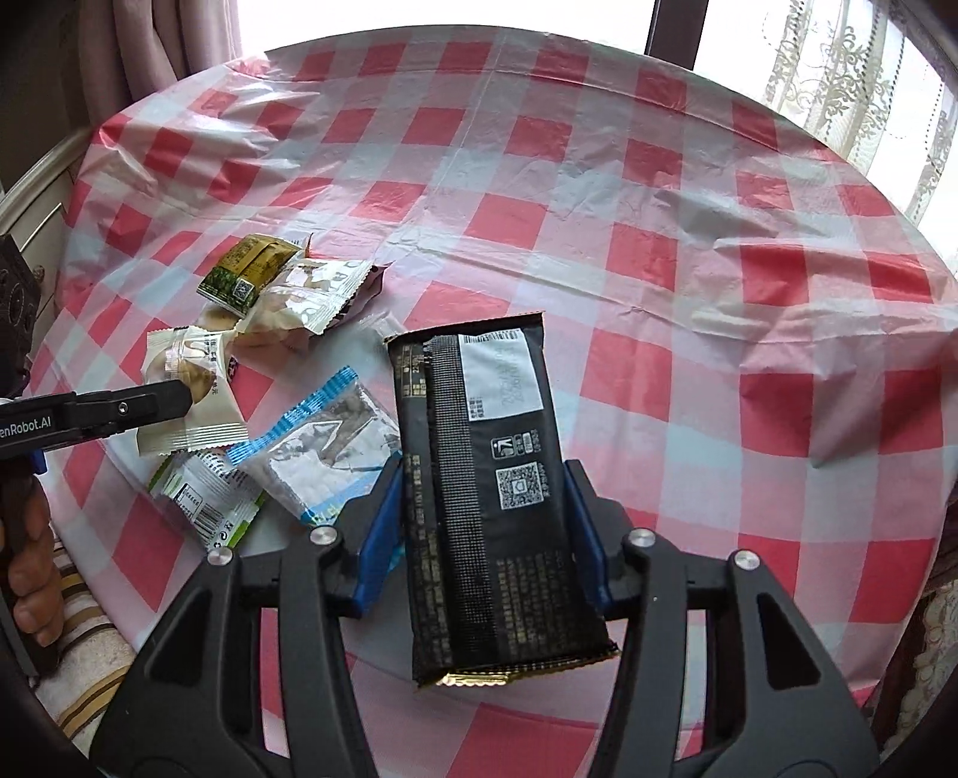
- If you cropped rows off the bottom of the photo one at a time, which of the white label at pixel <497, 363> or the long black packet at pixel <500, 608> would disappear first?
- The long black packet
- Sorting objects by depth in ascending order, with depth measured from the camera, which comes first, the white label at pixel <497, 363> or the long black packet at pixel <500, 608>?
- The long black packet
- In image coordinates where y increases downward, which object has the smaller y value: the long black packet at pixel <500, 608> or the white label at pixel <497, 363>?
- The white label
